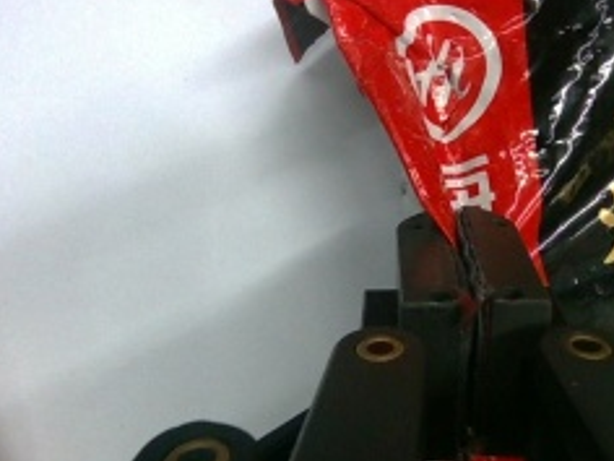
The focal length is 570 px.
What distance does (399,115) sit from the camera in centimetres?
9.1

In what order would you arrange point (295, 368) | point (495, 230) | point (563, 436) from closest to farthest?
1. point (563, 436)
2. point (495, 230)
3. point (295, 368)

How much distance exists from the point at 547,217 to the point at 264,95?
7.7cm

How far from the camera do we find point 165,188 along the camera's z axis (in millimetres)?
136

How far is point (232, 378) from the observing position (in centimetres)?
12.0

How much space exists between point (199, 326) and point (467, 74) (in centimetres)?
7.5

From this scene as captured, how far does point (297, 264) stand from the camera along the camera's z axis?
0.13m

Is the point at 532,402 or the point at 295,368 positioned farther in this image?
the point at 295,368

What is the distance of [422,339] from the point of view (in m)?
0.08

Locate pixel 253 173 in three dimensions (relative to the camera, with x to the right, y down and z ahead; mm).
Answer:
(-12, -13, 134)

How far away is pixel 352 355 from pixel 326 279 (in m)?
0.05

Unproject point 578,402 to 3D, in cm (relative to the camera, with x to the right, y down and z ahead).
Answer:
(3.0, 1.9, 5.7)

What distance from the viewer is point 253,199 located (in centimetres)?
13.2

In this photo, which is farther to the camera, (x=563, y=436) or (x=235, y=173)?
(x=235, y=173)

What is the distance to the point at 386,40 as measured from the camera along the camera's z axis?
0.09m

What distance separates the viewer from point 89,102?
146mm

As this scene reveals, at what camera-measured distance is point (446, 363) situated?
76 mm

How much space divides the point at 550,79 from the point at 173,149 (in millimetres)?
86

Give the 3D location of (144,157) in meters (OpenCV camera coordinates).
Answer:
(-0.037, -0.017, 0.139)

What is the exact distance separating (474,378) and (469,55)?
0.176ft

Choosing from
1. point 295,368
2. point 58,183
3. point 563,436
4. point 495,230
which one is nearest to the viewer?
point 563,436

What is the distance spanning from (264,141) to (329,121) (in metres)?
0.02

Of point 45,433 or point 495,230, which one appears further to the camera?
point 45,433
